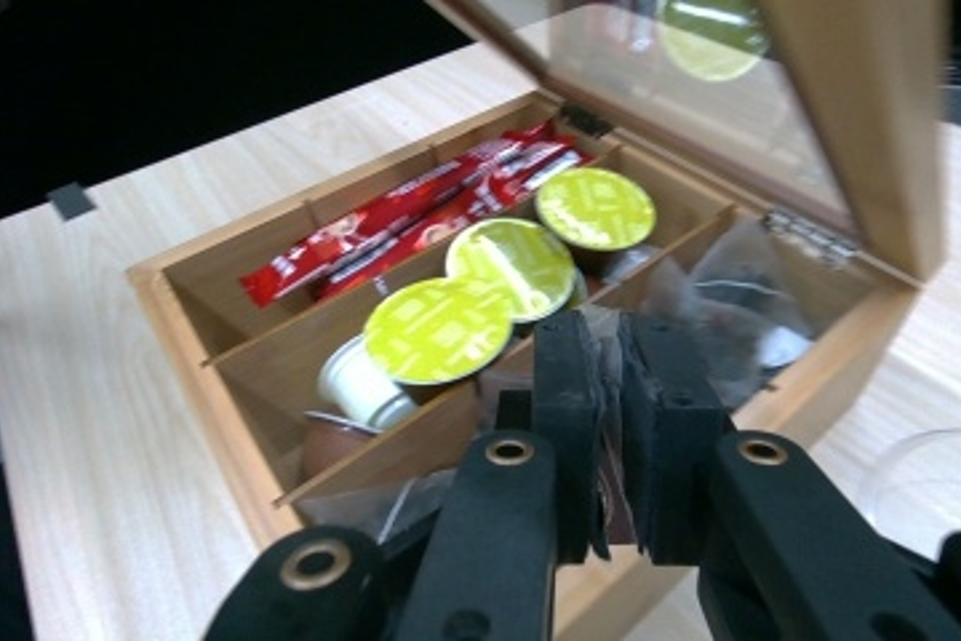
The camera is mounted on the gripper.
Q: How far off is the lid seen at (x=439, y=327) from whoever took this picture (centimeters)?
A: 20.4 cm from the camera.
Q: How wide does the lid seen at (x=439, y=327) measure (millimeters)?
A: Somewhere near 49 mm.
